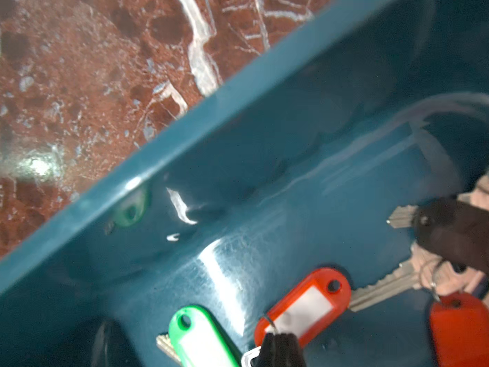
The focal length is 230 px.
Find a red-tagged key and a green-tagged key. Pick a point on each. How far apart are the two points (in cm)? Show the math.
Red-tagged key: at (315, 303), depth ≈ 10.1 cm
Green-tagged key: at (210, 364), depth ≈ 10.8 cm
Gap in the image plane ≈ 5.5 cm
Depth gap = 10.8 - 10.1 = 0.7 cm
Total distance = √(gap in the image plane² + depth gap²) = √(5.5² + 0.7²) = 5.5 cm
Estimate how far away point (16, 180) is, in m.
0.123
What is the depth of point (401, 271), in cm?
10.0
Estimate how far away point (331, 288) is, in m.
0.102
